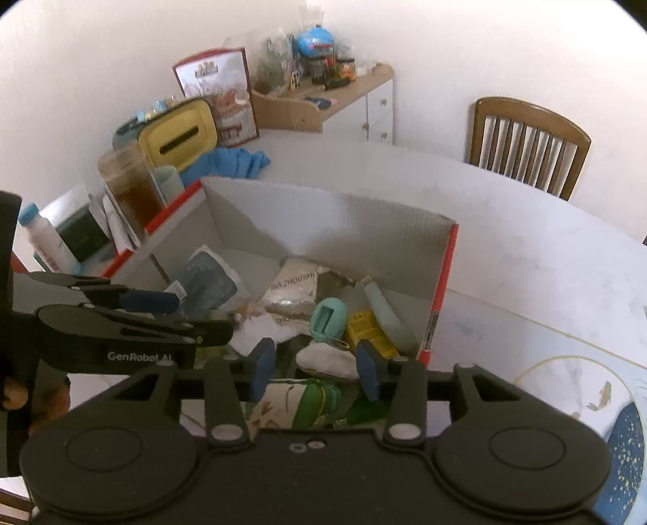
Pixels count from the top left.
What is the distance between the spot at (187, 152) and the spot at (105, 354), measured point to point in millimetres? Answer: 530
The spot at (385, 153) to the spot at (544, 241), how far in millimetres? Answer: 324
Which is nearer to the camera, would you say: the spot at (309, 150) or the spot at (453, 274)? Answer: spot at (453, 274)
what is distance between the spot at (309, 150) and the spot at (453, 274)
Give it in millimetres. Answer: 381
